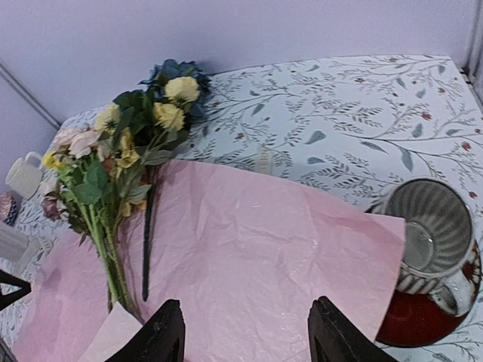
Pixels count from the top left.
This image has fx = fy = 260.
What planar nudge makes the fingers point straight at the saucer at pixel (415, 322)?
right: 0.162 meters, down: 0.111 meters
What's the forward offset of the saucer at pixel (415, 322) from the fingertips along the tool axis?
~0.041 meters
